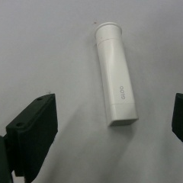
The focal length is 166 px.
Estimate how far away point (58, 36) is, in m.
0.17
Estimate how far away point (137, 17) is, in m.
0.20
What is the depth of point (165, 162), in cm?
12.6
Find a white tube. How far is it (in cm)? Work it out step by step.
Location: (116, 75)
Edge pixels: (102, 75), (128, 71)
Span in the image = √((128 − 102)² + (75 − 71)²) = 26 px
Physical span ≈ 2.2 cm
Distance from the camera = focal length × physical span / span in the image = 166 × 2.2 / 26 = 14.0 cm
